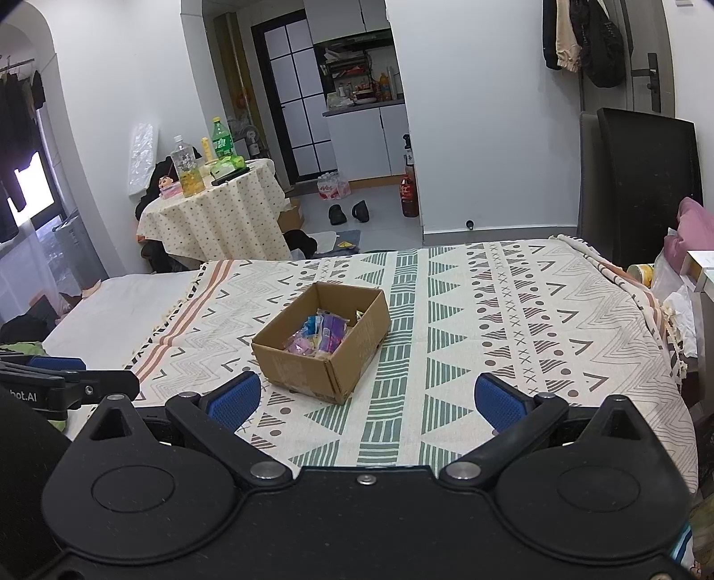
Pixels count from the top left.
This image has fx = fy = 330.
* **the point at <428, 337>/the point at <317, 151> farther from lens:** The point at <317, 151>.
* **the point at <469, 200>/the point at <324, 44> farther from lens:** The point at <324, 44>.
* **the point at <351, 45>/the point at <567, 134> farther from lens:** The point at <351, 45>.
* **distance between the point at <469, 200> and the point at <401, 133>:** 131 cm.
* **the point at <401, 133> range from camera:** 263 cm.
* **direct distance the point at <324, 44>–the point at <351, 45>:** 27 cm.
